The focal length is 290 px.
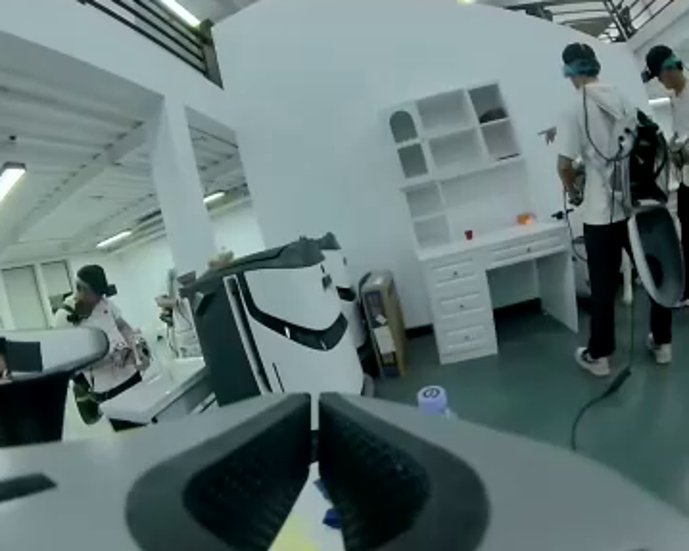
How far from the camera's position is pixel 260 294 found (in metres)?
1.163

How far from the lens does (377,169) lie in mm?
2216

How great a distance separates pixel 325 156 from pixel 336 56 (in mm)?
923

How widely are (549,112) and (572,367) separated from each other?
1918mm

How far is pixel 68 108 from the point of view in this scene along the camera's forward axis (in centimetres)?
138.0

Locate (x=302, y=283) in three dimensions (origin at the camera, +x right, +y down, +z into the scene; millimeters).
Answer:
(-178, 34, 1210)

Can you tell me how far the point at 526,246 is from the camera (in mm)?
1661

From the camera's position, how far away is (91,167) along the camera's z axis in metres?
2.218

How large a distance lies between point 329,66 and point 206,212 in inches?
65.06

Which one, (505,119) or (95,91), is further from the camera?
(505,119)

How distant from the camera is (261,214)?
250.4 centimetres

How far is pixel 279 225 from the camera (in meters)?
2.484

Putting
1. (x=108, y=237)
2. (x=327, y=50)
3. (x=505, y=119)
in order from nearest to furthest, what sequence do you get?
(x=505, y=119), (x=327, y=50), (x=108, y=237)

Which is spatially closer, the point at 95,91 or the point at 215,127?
the point at 95,91

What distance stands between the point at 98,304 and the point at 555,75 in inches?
150.33

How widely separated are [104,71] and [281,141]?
1.498 meters

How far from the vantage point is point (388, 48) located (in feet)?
6.603

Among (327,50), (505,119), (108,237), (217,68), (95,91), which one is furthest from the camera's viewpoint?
(108,237)

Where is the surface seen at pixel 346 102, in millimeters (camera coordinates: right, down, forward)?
(37, -1438, 2162)

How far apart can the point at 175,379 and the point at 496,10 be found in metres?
3.728

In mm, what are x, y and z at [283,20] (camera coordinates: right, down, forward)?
(-543, -2440, 2114)

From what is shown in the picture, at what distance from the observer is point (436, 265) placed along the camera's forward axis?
1774 mm

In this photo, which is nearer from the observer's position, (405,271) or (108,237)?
(405,271)
